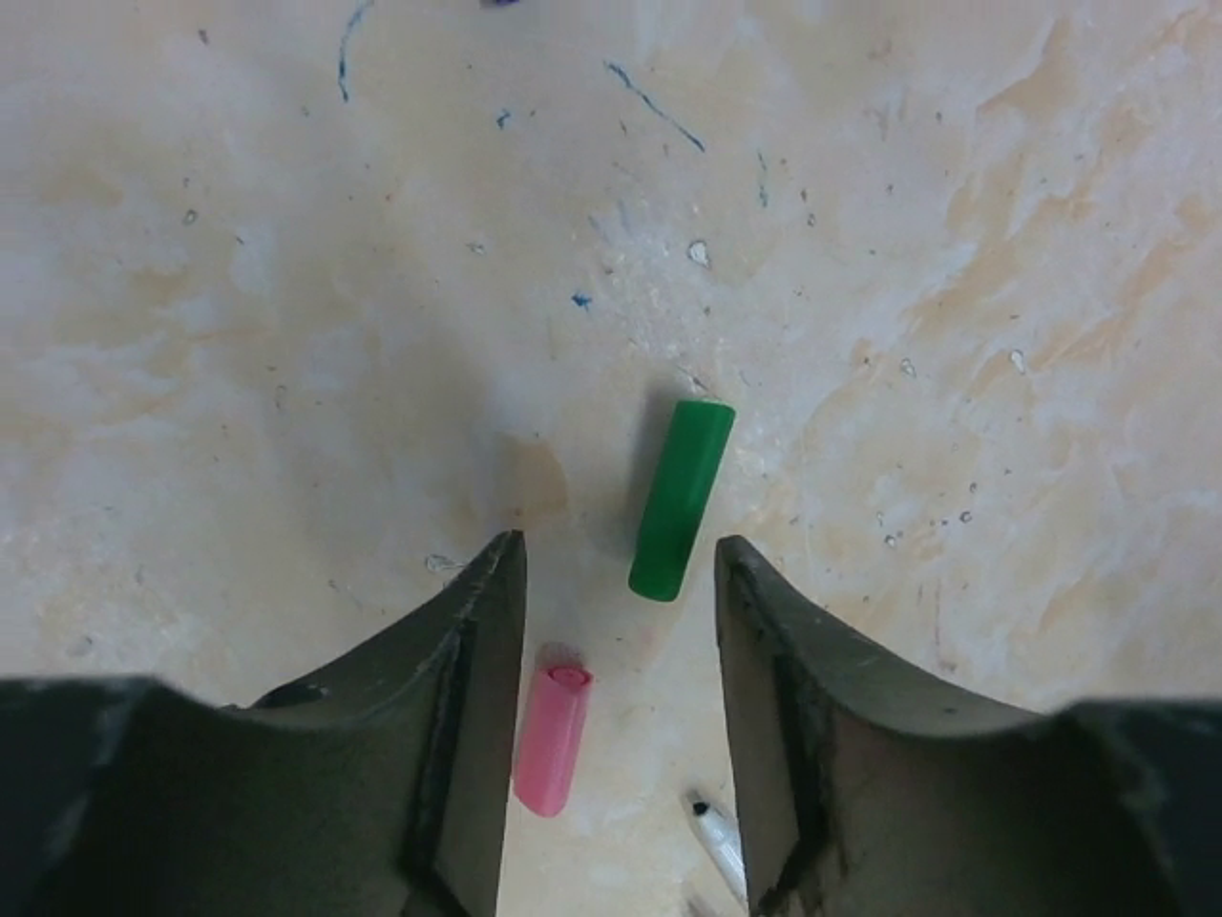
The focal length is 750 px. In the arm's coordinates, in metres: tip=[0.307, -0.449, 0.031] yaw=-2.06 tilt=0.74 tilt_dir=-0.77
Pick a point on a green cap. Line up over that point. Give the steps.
Green cap: pixel (697, 434)
Spot straight below the gripper: (613, 541)
Offset right in the picture: about 0.014 m
Offset up in the picture: about 0.025 m
Picture right, in the arm's axes = (cos(yaw), sin(yaw)) = (cos(-2.06), sin(-2.06)) = (-0.470, -0.883)
Picture up, in the arm's axes = (-sin(yaw), cos(yaw)) = (0.883, -0.470)
Move = offset right * picture right + offset up * picture up = 0.014 * (-0.470, -0.883) + 0.025 * (0.883, -0.470) = (0.015, -0.024) m
Target = tip + move = (0.307, -0.449) + (0.015, -0.024) = (0.322, -0.473) m
Distance to move = sqrt(0.015^2 + (-0.024)^2) = 0.028 m
Lined up before the move (within 0.02 m)? 0.028 >= 0.02, so no
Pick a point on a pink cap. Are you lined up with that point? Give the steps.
Pink cap: pixel (558, 698)
Spot straight below the gripper: (613, 541)
Offset right in the picture: about -0.012 m
Offset up in the picture: about -0.033 m
Picture right, in the arm's axes = (cos(yaw), sin(yaw)) = (cos(-2.06), sin(-2.06)) = (-0.470, -0.883)
Picture up, in the arm's axes = (-sin(yaw), cos(yaw)) = (0.883, -0.470)
Move = offset right * picture right + offset up * picture up = -0.012 * (-0.470, -0.883) + (-0.033) * (0.883, -0.470) = (-0.023, 0.026) m
Target = tip + move = (0.307, -0.449) + (-0.023, 0.026) = (0.284, -0.423) m
Distance to move = sqrt((-0.023)^2 + 0.026^2) = 0.035 m
Lined up (within 0.02 m)? 0.035 >= 0.02, so no
